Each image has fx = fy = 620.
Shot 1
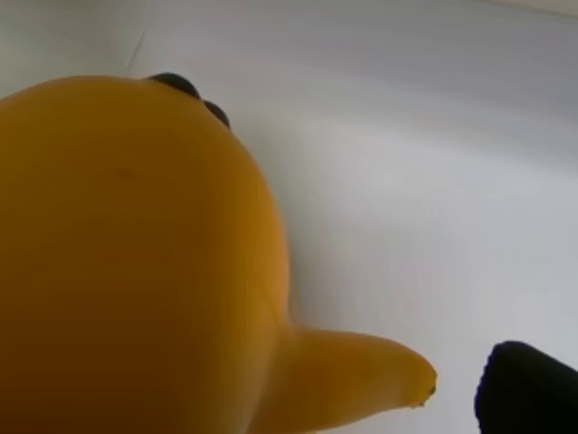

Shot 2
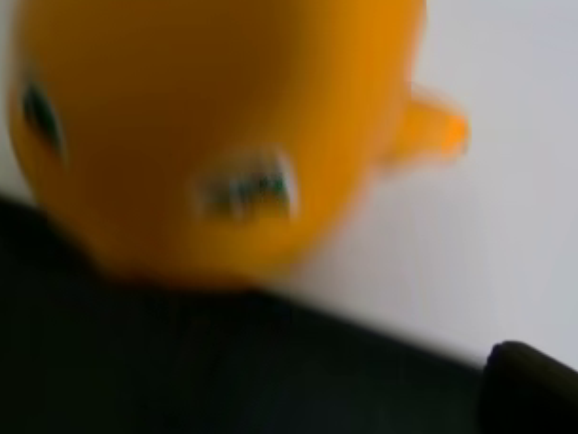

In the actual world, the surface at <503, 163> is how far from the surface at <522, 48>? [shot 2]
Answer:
~4 cm
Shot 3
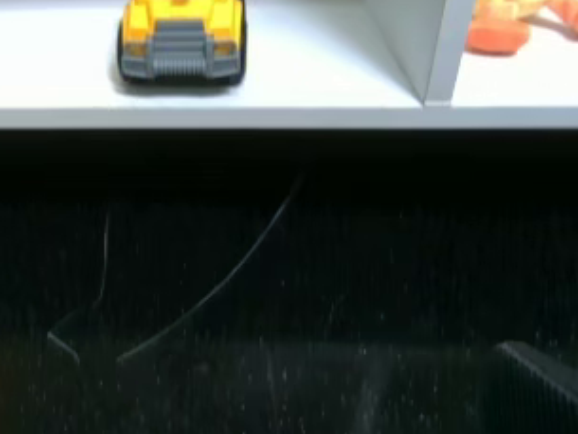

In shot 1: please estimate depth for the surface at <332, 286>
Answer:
Roughly 20 cm.
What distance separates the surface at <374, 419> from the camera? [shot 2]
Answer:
27 cm, roughly.
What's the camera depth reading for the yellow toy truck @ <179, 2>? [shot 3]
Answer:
27 cm, roughly.
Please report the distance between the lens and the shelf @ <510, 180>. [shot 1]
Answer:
The camera is 21 cm from the shelf @ <510, 180>.
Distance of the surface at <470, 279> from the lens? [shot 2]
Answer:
I'd estimate 20 cm.
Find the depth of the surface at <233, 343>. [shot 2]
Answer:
The depth is 28 cm.
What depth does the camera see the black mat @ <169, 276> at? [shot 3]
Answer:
Depth: 33 cm.
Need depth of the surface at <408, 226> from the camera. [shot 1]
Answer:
The surface at <408, 226> sits about 21 cm away.
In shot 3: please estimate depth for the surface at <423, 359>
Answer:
About 30 cm.
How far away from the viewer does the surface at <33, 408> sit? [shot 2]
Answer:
Its depth is about 26 cm.
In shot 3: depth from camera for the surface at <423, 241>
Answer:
About 37 cm from the camera.
